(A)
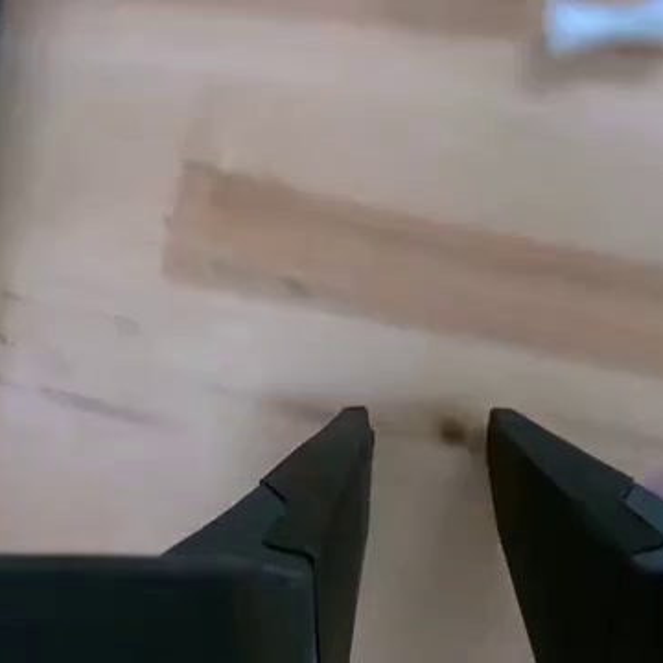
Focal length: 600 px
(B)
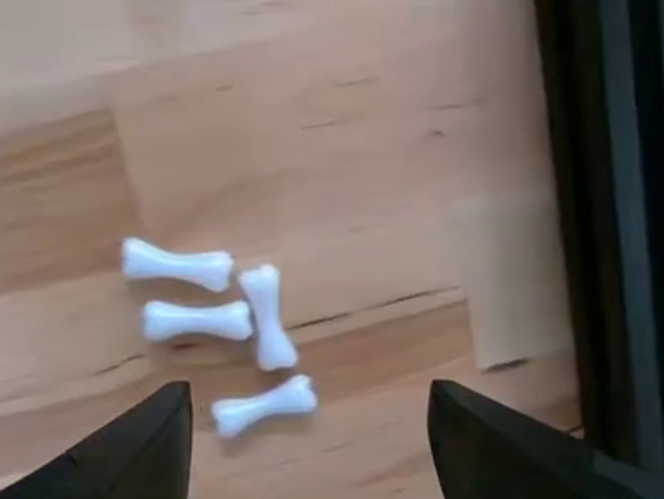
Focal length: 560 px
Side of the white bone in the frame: left.
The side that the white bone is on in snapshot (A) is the right.
